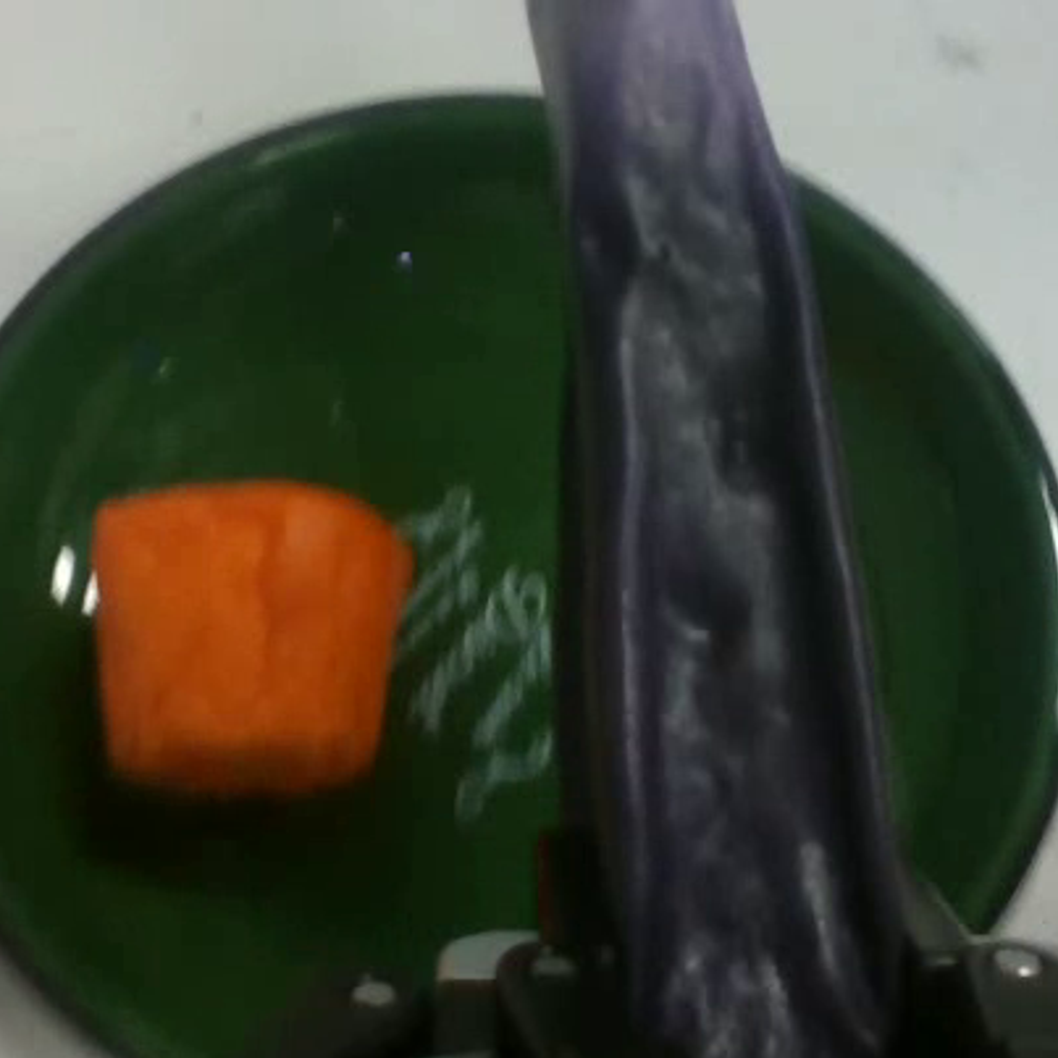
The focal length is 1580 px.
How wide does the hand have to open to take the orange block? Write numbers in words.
two inches

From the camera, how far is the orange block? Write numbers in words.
eleven inches

